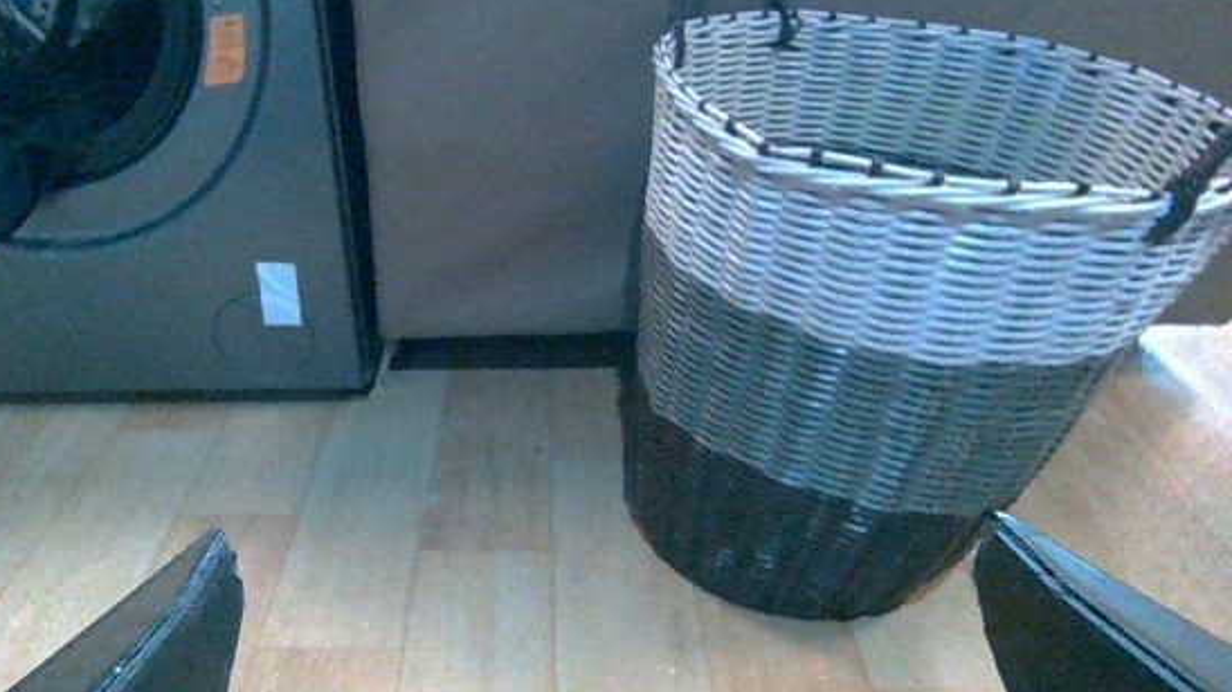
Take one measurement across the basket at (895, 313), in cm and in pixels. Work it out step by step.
True size ≈ 54.8 cm
Opposite edges: (776, 609), (979, 33)
Size in the image = √((979 − 776)² + (609 − 33)²) = 611 px
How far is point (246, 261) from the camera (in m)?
0.95
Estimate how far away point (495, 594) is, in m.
0.81
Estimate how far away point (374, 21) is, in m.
0.83
